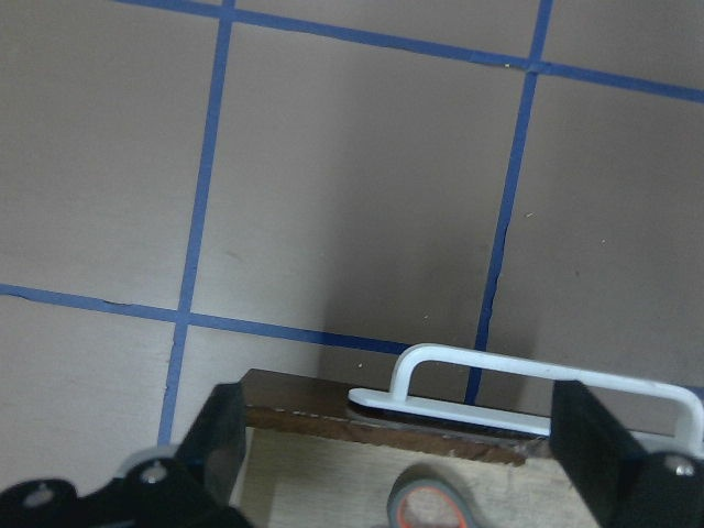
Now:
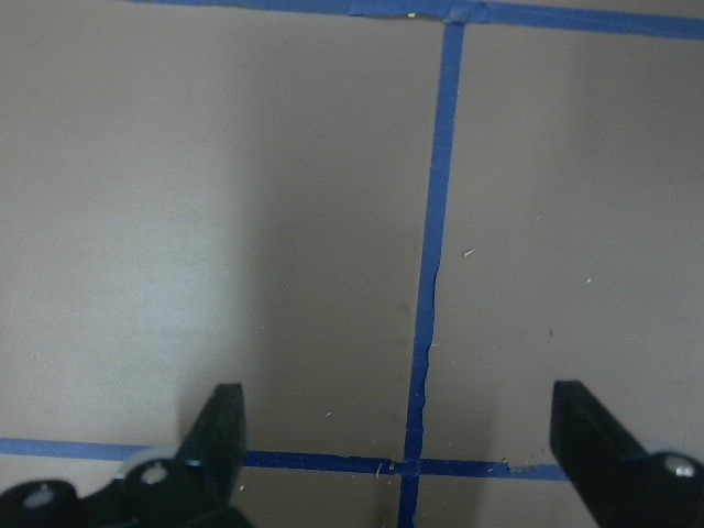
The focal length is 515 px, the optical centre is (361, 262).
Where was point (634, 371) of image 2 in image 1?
[630, 306]
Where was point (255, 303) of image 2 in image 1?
[388, 234]
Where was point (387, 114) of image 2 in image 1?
[486, 123]
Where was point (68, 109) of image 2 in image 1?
[289, 98]
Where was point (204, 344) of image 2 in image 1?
[350, 259]
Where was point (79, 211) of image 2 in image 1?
[284, 163]
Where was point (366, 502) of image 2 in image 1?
[445, 384]
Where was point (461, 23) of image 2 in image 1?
[535, 73]
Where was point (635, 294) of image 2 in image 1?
[632, 253]
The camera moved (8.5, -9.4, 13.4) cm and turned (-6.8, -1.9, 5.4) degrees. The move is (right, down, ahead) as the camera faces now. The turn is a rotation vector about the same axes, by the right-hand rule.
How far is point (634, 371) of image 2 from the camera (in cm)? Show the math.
In image 1: (630, 306)
Lens distortion: small
With the camera's turn undone = (630, 306) rotated by (6.8, 1.9, -5.4) degrees = (652, 218)
Shift in y = 218 − 371 = -153 px
Pixels from centre = 218 − 262 = -44 px
Depth = (focal length × move down − pixels from centre × move ahead) / shift = (515 × (-9.4) − (-44) × 13.4) / (-153) = (-4841 − (-589.6)) / (-153) = -4251.4 / (-153) = 27.8 cm
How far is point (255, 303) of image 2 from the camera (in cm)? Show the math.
In image 1: (388, 234)
Lens distortion: small
With the camera's turn undone = (388, 234) rotated by (6.8, 1.9, -5.4) degrees = (400, 169)
Shift in x = 400 − 255 = 145 px
Pixels from centre = 400 − 361 = 39 px
Depth = (focal length × move right − pixels from centre × move ahead) / shift = (515 × 8.5 − 39 × 13.4) / 145 = (4377.5 − 522.6) / 145 = 3854.9 / 145 = 26.6 cm
